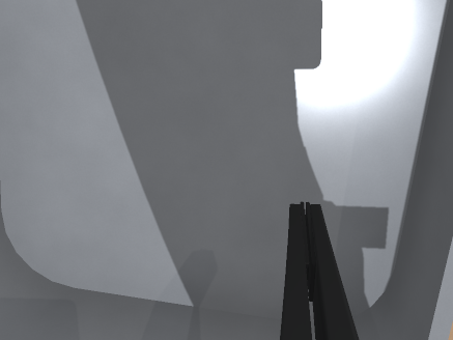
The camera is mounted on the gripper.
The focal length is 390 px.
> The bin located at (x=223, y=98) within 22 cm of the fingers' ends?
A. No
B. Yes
B
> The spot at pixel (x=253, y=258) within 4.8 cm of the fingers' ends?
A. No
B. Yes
A
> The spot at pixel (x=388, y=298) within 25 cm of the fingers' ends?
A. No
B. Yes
B
